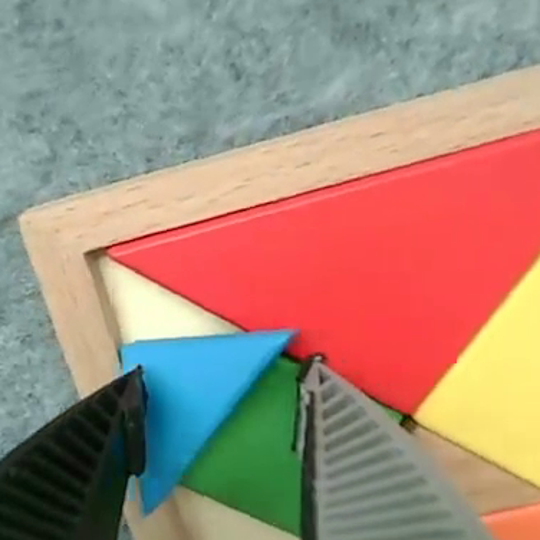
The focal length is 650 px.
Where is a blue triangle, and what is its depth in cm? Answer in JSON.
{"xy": [196, 376], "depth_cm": 12.1}
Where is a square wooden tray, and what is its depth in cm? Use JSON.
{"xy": [68, 233], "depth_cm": 11.8}
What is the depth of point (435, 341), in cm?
12.3
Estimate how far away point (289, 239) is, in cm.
11.7
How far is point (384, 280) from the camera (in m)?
0.12
